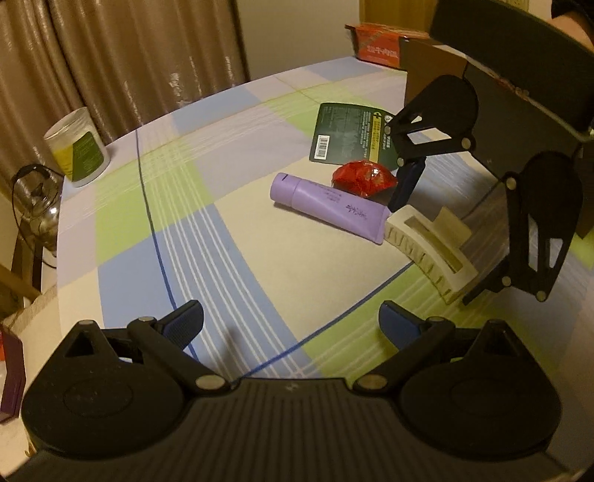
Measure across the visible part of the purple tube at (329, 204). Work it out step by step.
True size: about 3.3 cm
Endpoints: (323, 221), (336, 189)
Size in pixels = sqrt((336 - 323)^2 + (221 - 189)^2) = 35 px
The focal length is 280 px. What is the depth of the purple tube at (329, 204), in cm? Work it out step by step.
Depth = focal length * true size / size in pixels = 280 * 3.3 / 35 = 26.4 cm
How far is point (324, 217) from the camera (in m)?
0.248
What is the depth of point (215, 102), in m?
0.449
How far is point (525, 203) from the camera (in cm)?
12.3
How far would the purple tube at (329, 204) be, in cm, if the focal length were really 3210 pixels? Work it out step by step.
Depth = focal length * true size / size in pixels = 3210 * 3.3 / 35 = 302.7 cm
